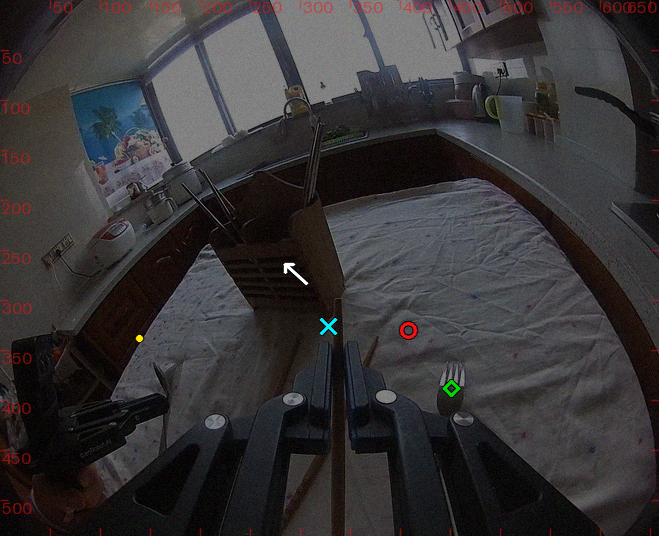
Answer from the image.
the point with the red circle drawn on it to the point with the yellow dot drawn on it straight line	119.6 cm.
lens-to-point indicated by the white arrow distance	28.7 cm.
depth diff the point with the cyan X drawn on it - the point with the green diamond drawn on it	12.4 cm.
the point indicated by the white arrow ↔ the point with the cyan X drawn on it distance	9.3 cm.
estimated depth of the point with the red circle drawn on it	26.9 cm.
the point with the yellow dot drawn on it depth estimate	90.2 cm.
